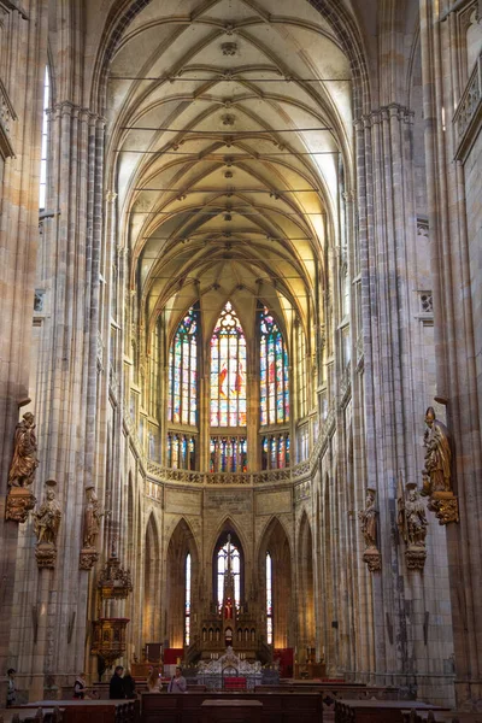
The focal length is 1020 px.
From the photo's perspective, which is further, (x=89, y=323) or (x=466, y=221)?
(x=89, y=323)

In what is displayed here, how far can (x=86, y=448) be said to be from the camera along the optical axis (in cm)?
2780

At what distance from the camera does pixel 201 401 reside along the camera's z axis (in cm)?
5453

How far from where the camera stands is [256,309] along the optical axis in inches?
2165

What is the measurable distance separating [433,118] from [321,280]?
85.9ft

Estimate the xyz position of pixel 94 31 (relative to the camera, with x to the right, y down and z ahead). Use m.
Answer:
(-4.18, -9.40, 29.17)

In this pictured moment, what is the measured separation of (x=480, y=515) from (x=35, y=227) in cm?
905

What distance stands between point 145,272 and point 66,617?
25.0 metres

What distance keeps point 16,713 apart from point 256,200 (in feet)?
109

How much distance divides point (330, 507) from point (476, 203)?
25.9 metres

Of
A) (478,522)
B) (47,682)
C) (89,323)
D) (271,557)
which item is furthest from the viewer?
(271,557)

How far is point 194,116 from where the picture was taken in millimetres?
39094

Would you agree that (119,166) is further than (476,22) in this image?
Yes

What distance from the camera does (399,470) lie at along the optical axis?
25.7 m

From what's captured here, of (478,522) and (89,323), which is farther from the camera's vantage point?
(89,323)

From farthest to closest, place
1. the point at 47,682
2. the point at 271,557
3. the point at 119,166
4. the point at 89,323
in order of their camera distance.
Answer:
1. the point at 271,557
2. the point at 119,166
3. the point at 89,323
4. the point at 47,682

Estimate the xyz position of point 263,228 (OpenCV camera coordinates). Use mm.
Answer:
(1032, -6161, 47312)

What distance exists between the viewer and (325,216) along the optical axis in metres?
42.4

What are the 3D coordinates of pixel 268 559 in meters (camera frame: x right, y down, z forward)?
(1.41, 10.28, 53.03)

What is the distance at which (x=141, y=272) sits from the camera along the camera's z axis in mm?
47406

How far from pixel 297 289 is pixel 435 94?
31.8m

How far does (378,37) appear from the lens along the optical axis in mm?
29172

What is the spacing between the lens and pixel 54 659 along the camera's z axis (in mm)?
24172
